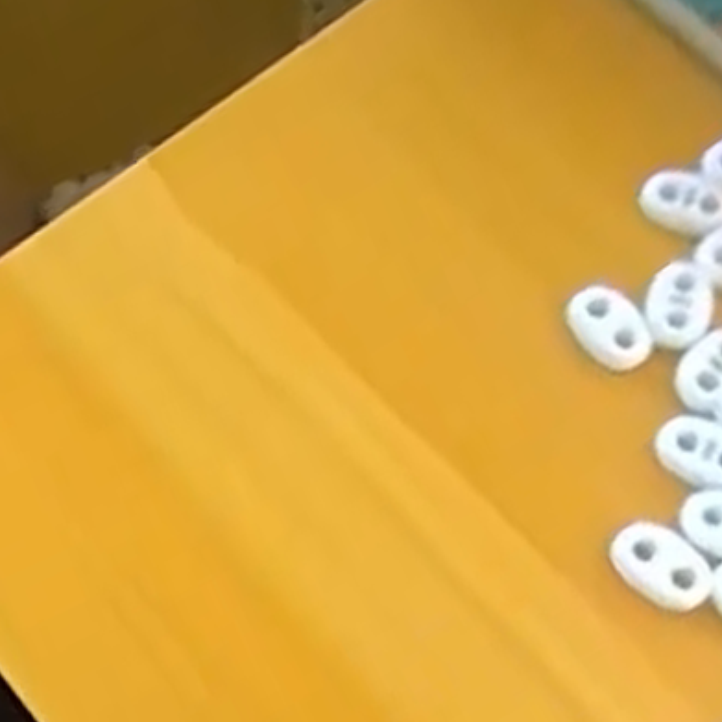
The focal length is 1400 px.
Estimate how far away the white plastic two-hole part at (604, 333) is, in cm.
34.2
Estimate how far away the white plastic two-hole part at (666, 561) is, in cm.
31.9
